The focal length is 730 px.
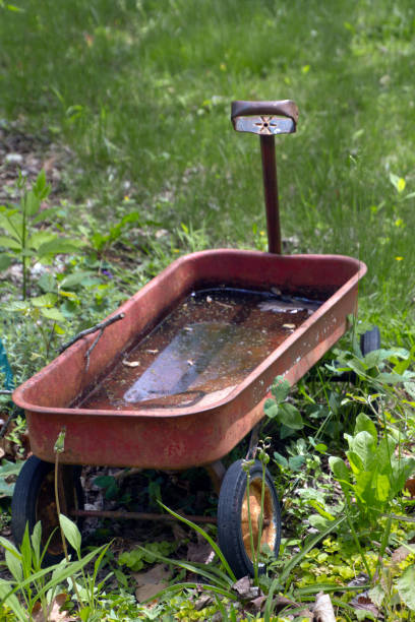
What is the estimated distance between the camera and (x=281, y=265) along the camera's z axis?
314 centimetres

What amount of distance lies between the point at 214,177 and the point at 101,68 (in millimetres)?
2181

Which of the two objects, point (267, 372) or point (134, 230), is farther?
point (134, 230)

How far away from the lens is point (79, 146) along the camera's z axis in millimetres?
5133

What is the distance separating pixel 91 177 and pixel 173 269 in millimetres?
1977

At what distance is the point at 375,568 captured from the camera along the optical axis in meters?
2.04

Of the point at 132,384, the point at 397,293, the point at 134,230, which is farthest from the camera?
the point at 134,230

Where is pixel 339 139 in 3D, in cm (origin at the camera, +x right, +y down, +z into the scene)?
(89, -116, 491)

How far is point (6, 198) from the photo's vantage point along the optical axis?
15.5ft

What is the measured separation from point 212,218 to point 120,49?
3.03 meters

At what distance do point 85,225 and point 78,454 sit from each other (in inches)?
102

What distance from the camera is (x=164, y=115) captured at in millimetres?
5652

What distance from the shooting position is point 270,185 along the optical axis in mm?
2891

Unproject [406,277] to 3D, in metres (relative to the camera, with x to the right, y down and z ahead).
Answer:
(0.93, -0.16, 3.42)

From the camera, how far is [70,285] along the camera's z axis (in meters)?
3.26

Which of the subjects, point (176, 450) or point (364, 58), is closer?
point (176, 450)

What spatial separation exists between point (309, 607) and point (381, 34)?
20.4ft

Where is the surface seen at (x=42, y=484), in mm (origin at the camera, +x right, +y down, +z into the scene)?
(-520, 545, 2285)

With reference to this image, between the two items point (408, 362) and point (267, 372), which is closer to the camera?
point (267, 372)

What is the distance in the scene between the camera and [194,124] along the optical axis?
5.44m

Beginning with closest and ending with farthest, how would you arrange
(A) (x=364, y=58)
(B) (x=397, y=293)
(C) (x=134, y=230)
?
1. (B) (x=397, y=293)
2. (C) (x=134, y=230)
3. (A) (x=364, y=58)

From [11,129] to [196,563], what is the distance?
427 cm

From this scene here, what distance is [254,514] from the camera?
7.10 feet
